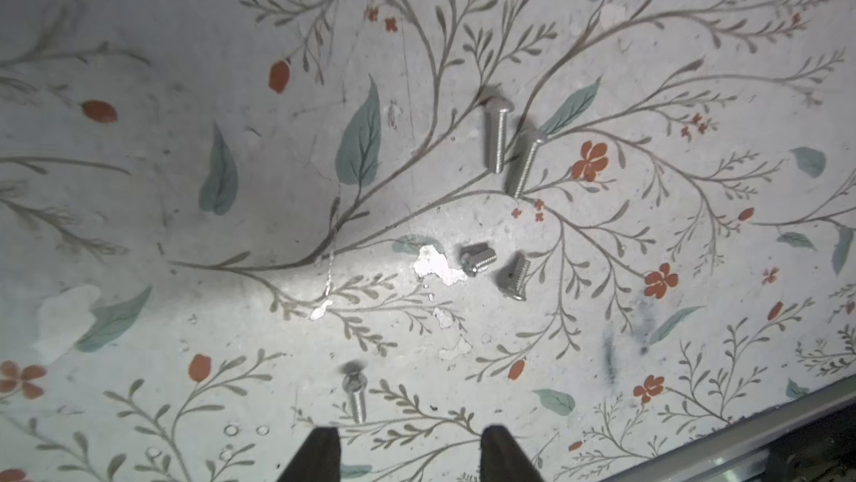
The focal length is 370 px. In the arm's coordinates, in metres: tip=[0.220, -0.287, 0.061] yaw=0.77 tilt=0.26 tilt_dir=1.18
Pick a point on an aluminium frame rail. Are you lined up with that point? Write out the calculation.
Aluminium frame rail: at (711, 474)
Where the gripper would land: (385, 326)
Gap right in the image ~ 0.209 m
Gap up in the image ~ -0.139 m
Image right, in the arm's axes = (cos(yaw), sin(yaw)) = (cos(0.77), sin(0.77)) = (0.718, 0.696)
Image up, in the arm's axes = (-sin(yaw), cos(yaw)) = (-0.696, 0.718)
Move = gap right * image right + gap up * image up = 0.209 * (0.718, 0.696) + (-0.139) * (-0.696, 0.718) = (0.247, 0.046) m
New position = tip + move = (0.220, -0.287) + (0.247, 0.046) = (0.467, -0.241) m
Length of the move = sqrt(0.247**2 + 0.046**2) = 0.251 m
Lined up (within 0.02 m)? 0.251 >= 0.02, so no
